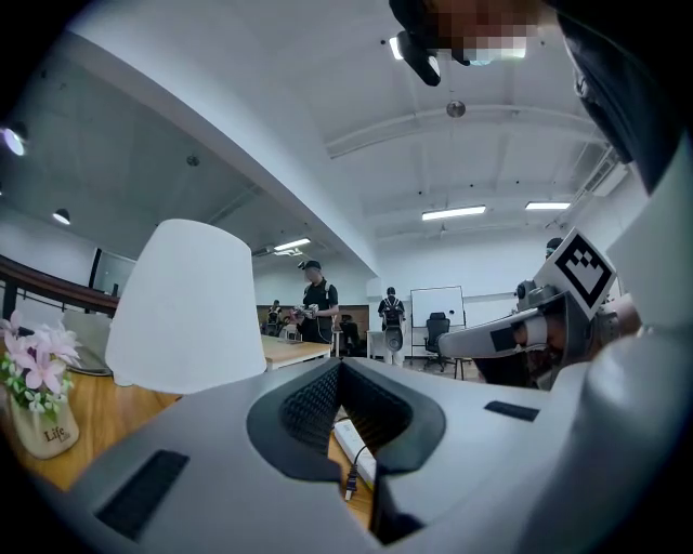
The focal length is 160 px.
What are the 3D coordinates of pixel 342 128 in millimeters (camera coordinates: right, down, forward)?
(-11, -2087, 1809)

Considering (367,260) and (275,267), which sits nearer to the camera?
(367,260)

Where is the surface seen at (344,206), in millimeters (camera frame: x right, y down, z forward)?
(22, -1176, 2555)

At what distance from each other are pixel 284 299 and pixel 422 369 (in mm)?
4501

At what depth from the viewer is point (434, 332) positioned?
315.2cm

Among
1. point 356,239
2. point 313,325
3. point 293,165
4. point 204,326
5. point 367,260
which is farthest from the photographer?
point 367,260

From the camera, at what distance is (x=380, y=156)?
2219 mm

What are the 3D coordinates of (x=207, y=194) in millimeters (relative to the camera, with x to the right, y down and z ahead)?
(-2850, -1751, 2616)

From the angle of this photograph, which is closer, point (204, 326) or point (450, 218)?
point (204, 326)

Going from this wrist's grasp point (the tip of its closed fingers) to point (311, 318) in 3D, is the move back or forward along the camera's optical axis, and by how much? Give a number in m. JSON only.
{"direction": "forward", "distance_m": 1.626}

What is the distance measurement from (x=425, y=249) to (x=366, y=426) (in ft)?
14.383

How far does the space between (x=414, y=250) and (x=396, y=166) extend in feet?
7.180

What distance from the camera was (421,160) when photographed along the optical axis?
220.6cm

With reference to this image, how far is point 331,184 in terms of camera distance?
2.166 meters

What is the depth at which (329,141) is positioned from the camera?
6.457 feet

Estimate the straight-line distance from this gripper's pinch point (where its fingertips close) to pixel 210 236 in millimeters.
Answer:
183

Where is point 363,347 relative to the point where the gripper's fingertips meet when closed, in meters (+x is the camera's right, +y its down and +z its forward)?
(0.466, 1.641, 3.617)

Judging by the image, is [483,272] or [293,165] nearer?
[293,165]

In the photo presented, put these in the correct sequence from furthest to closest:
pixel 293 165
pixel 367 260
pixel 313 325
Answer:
pixel 367 260
pixel 313 325
pixel 293 165

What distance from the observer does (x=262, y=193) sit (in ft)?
9.069

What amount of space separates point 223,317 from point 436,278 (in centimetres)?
419.9

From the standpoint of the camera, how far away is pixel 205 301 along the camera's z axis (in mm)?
128

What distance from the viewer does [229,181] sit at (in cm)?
242.8

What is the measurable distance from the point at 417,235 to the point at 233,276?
432.9 cm

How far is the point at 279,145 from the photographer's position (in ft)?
4.025

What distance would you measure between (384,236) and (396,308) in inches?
81.67

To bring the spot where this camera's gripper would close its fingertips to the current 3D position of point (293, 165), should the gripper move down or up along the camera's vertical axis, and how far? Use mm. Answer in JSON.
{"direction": "up", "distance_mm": 1185}
